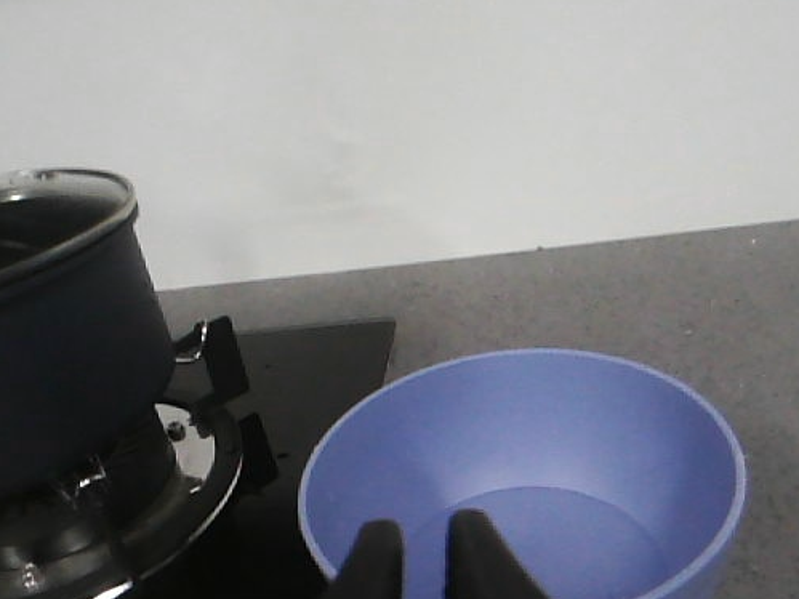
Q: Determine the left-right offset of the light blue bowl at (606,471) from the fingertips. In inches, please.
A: right: 3.1 in
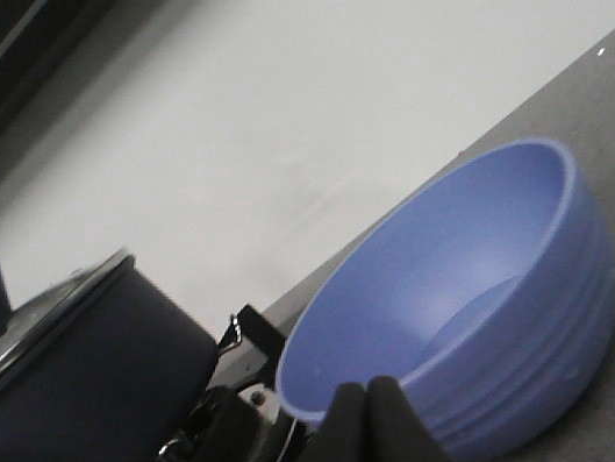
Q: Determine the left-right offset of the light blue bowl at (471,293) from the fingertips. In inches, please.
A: right: 2.2 in
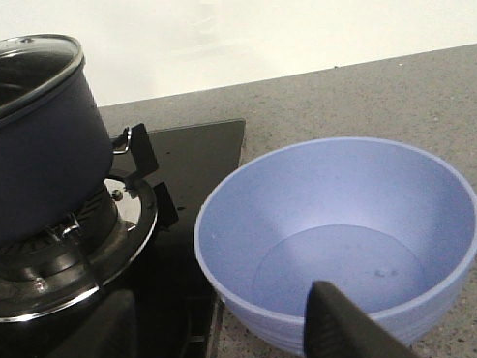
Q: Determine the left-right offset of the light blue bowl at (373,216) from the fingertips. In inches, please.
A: right: 4.1 in
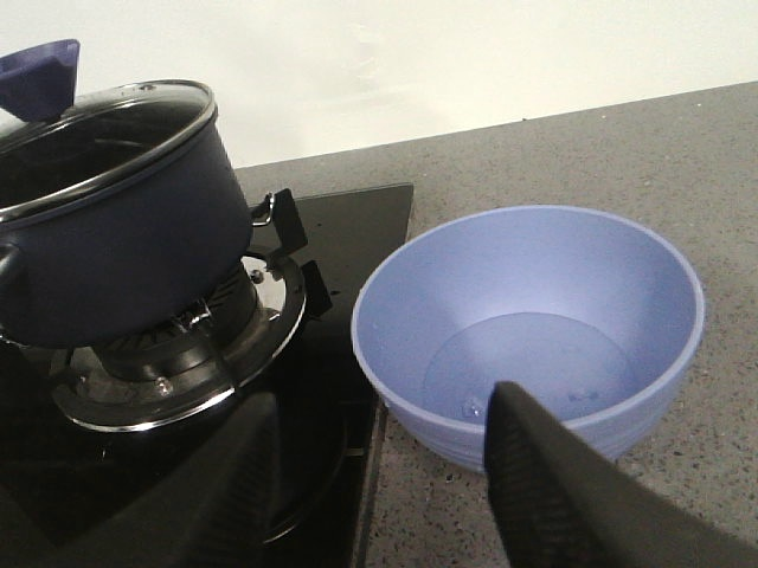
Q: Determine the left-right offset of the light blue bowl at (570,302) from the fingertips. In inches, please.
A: right: 4.1 in
